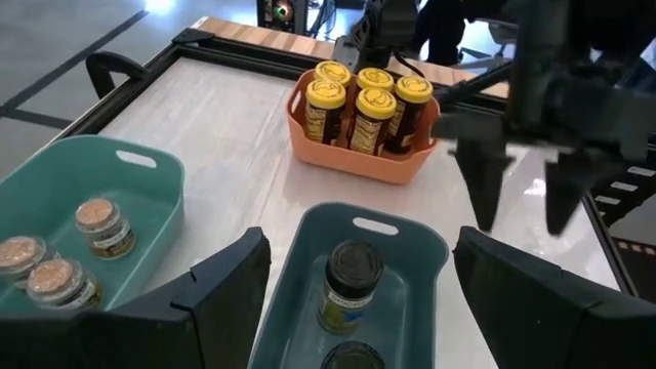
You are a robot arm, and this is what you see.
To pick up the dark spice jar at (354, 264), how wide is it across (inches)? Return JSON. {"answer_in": 1.6}
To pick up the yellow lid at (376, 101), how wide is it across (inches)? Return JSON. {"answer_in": 1.9}
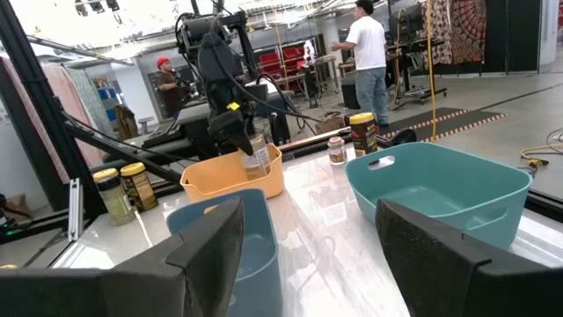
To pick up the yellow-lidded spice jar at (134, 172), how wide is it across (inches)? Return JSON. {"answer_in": 2.0}
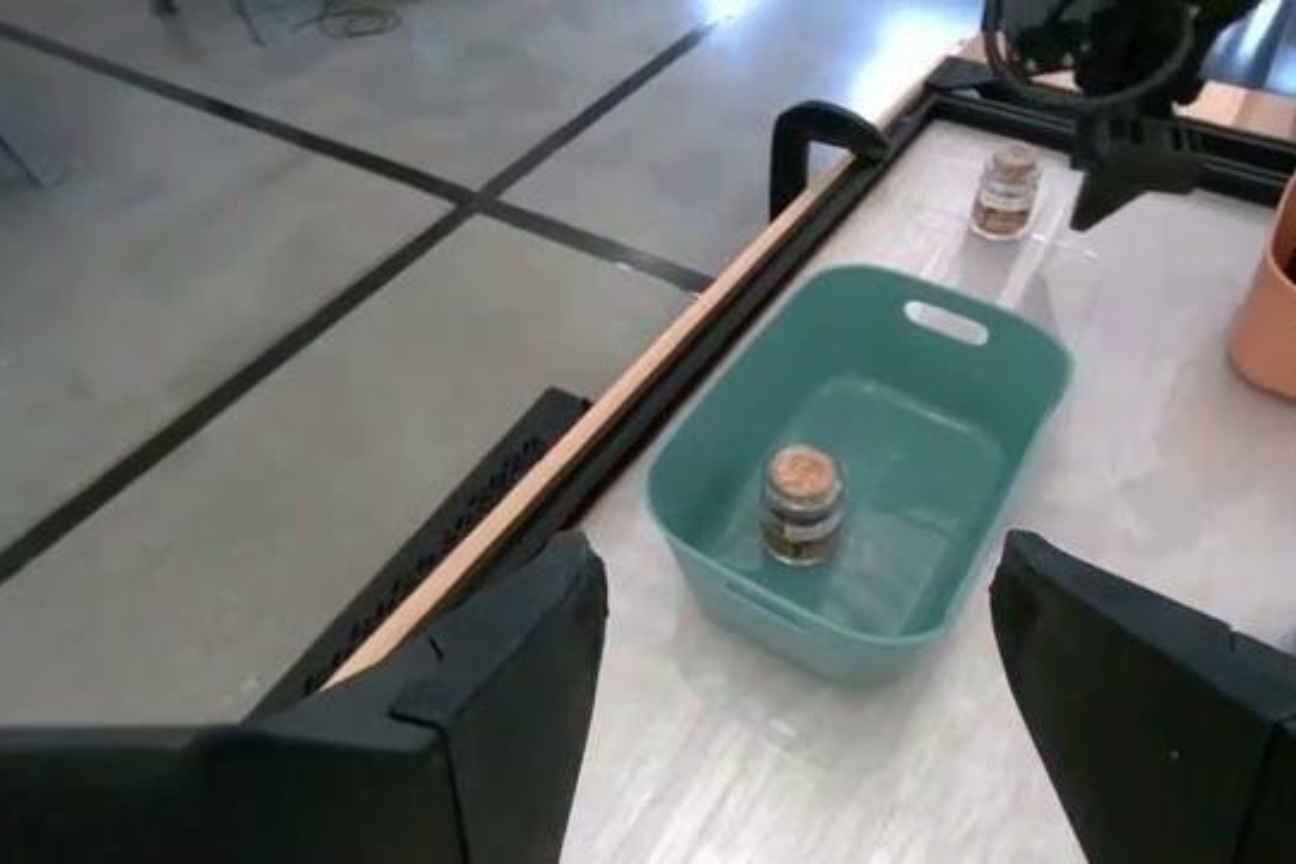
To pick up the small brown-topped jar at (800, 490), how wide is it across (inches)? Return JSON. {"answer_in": 1.4}
